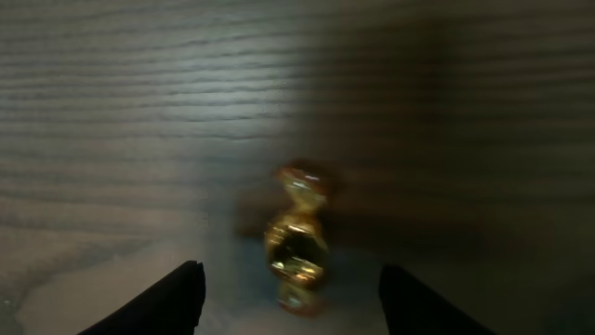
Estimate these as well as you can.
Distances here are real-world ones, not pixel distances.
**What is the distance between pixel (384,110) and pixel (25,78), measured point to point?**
About 12 centimeters

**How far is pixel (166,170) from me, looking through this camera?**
About 11 centimeters

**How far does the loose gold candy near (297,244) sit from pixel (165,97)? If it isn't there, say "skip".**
About 7 centimeters

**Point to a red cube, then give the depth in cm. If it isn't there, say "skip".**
skip

